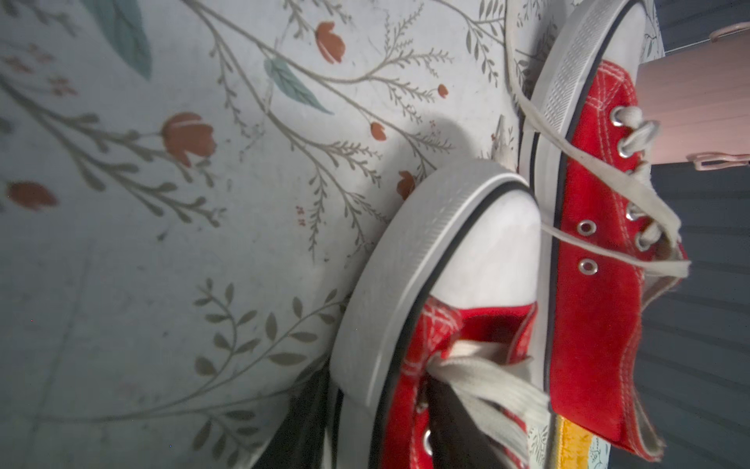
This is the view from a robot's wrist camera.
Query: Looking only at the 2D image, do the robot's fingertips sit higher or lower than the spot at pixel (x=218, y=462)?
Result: Higher.
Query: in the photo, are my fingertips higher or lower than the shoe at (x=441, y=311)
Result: Lower.
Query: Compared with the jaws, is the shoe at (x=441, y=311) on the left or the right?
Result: Right.
